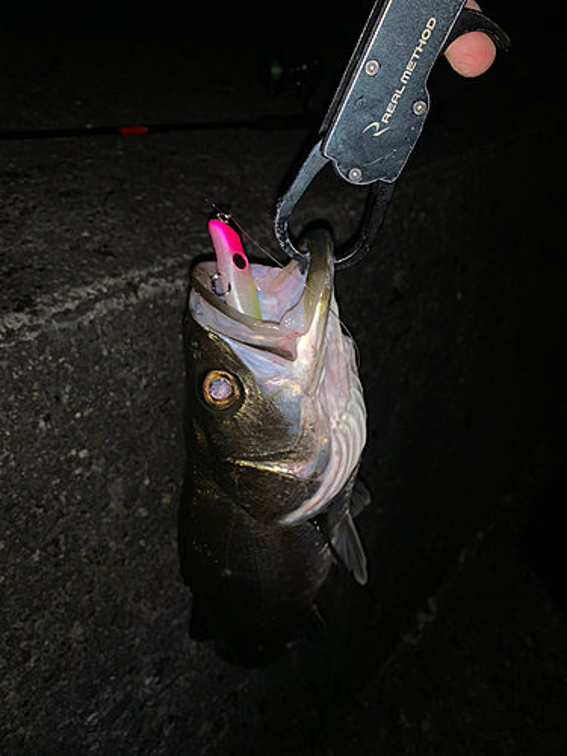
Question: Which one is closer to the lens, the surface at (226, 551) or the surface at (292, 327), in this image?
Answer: The surface at (292, 327).

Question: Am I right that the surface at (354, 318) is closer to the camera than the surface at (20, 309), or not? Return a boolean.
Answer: False

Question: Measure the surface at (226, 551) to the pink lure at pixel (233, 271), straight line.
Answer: Approximately 15.2 centimetres.

